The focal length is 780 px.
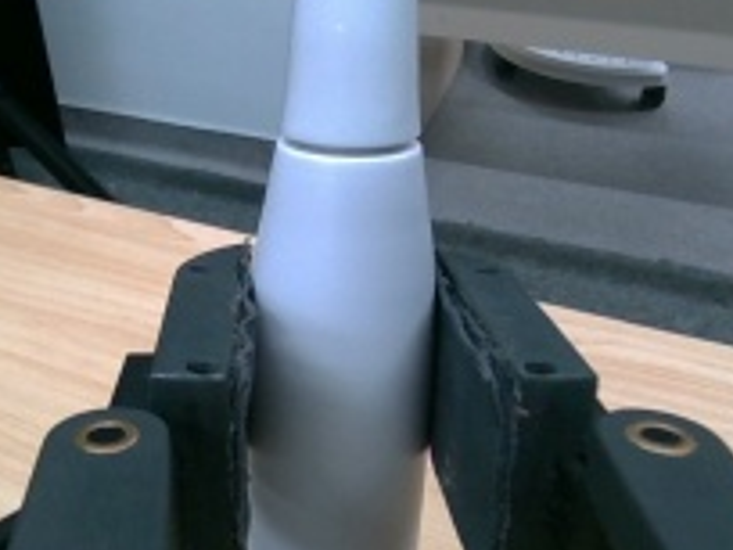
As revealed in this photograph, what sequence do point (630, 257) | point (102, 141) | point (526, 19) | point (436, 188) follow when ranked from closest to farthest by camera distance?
1. point (526, 19)
2. point (630, 257)
3. point (436, 188)
4. point (102, 141)

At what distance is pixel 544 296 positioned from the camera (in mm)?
1303

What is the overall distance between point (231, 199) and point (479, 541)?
146.8 centimetres

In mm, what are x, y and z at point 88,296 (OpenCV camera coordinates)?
(-155, 12, 420)

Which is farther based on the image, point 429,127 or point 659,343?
point 429,127

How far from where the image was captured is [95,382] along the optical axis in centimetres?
37.1

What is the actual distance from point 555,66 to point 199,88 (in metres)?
0.76

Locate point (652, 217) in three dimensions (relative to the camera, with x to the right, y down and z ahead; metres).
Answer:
(0.499, -0.103, 1.452)

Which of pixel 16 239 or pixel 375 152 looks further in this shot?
pixel 16 239

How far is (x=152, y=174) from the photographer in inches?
62.23

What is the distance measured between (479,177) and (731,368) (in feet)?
3.86

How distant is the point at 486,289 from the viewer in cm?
9.5

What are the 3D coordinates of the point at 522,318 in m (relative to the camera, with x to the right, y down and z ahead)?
(0.017, 0.005, 0.088)

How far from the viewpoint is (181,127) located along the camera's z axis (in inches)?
62.94

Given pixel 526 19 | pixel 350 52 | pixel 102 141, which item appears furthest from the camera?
pixel 102 141

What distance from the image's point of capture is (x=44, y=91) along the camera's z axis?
1.48m

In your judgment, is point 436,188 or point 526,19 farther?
point 436,188

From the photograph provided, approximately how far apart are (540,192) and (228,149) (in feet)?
2.02

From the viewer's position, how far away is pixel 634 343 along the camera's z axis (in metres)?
0.40

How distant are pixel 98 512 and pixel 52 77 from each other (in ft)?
5.23

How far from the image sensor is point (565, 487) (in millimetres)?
78

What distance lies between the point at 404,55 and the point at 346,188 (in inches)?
0.61

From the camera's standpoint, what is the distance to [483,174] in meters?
1.55
